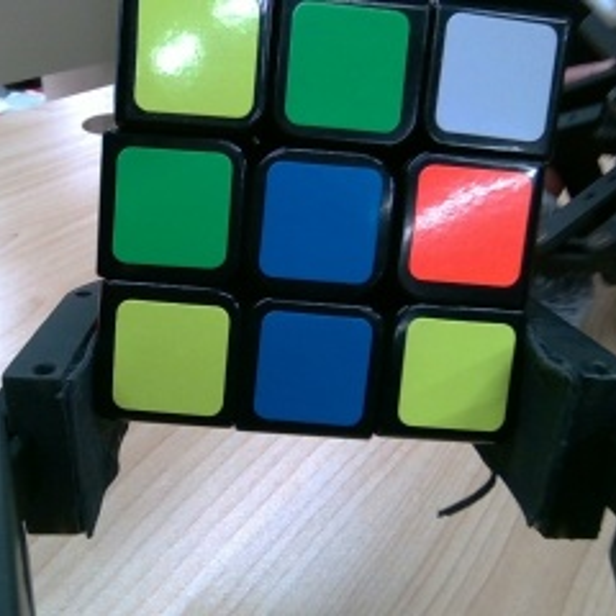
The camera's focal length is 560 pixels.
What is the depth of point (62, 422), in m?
0.072
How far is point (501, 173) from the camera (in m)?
0.078
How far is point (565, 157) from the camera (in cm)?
24.6
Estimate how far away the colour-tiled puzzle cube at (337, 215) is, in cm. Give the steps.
Real span ≈ 6.2 cm
Edge pixels: (100, 203), (534, 225)
Span in the image = √((534 − 100)² + (225 − 203)²) = 435 px
Depth = focal length × real span / span in the image = 560 × 6.2 / 435 = 8.0 cm
